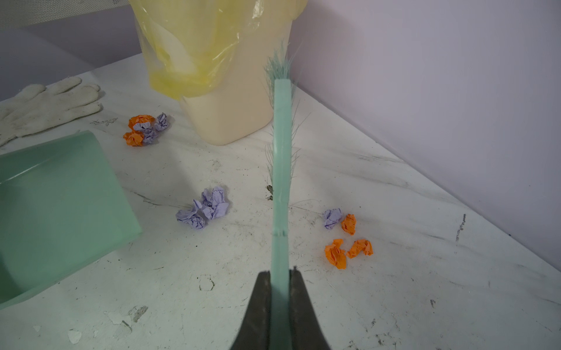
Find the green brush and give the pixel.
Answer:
(282,152)

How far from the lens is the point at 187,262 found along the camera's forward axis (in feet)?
0.968

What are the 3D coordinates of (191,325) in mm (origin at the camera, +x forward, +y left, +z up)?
(258, 111, -193)

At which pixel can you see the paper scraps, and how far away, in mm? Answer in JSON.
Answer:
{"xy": [203, 209], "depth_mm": 317}

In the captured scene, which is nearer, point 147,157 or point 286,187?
point 286,187

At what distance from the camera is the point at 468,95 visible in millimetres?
341

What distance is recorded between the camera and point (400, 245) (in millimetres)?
350

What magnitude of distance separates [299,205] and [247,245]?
11.4 cm

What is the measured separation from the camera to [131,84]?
0.473 metres

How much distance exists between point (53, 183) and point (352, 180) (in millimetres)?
436

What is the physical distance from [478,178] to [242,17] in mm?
512

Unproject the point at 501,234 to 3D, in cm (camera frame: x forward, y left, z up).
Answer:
(38.8, -44.3, -12.0)

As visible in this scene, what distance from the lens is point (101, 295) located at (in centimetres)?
26.2

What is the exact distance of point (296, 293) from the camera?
0.077m

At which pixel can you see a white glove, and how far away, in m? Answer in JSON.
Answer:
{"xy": [48, 103], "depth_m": 0.404}

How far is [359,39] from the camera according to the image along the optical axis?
1.345 ft

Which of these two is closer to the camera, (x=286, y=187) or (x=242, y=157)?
(x=286, y=187)

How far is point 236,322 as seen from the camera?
0.266 meters

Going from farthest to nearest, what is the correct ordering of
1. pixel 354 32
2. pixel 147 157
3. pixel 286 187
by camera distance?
pixel 354 32 → pixel 147 157 → pixel 286 187

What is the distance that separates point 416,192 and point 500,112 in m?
0.177
